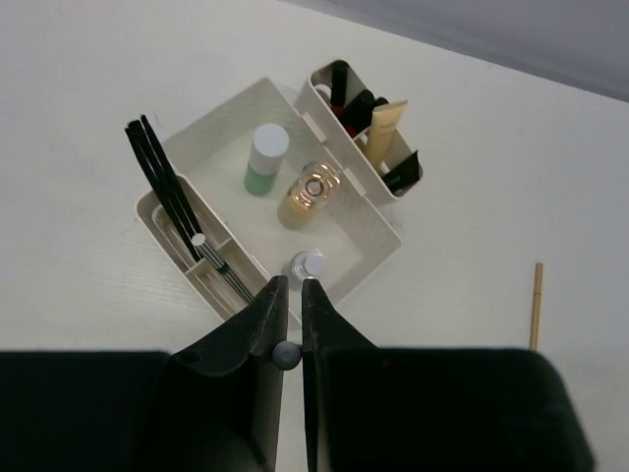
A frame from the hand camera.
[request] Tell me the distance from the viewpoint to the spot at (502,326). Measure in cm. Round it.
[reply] 47 centimetres.
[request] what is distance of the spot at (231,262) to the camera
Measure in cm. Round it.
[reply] 30 centimetres.
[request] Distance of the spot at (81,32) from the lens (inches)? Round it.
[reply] 16 inches.
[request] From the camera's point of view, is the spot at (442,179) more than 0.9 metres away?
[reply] No.
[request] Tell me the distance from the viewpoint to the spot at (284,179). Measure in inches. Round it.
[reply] 17 inches.
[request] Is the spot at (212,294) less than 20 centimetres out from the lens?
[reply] No.
